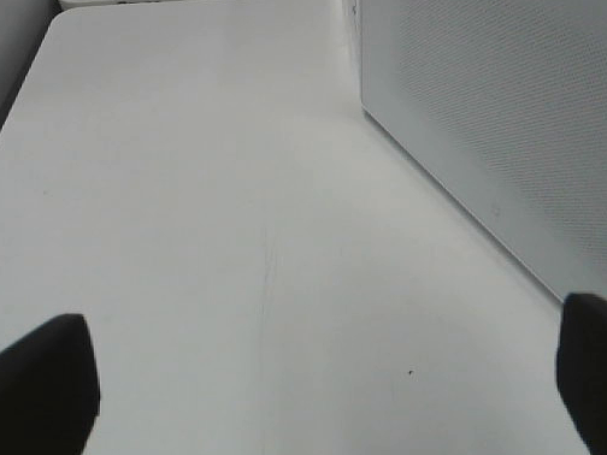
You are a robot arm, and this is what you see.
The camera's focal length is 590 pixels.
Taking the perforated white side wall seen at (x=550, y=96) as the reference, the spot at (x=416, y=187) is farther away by 0.168 m.
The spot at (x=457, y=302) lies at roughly 0.421 m from the camera.
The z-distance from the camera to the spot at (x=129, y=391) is 0.403 m.
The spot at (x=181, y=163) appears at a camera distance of 0.534 m.
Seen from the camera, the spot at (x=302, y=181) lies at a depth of 0.508 m.
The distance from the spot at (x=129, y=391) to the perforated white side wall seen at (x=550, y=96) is 0.319 m.
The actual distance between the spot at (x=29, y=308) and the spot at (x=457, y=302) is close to 0.311 m.
